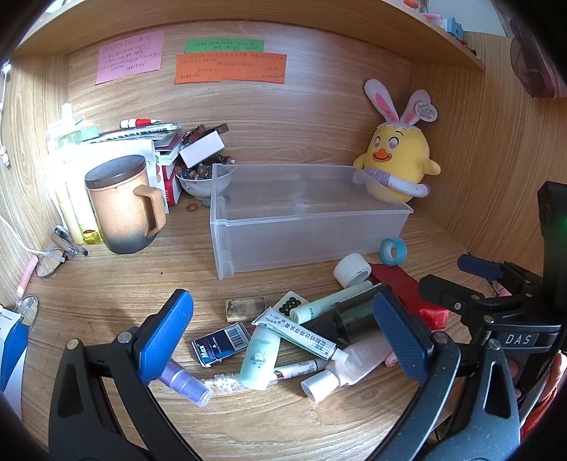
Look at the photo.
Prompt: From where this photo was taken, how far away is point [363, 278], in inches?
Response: around 9.2 in

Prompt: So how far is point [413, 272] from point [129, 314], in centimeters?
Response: around 36.0 cm

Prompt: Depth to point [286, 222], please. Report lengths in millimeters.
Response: around 213 mm

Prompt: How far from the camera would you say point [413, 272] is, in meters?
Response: around 0.268 m

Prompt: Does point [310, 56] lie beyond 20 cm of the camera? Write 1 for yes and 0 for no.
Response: 1

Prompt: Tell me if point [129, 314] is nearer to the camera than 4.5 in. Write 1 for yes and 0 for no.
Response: 0

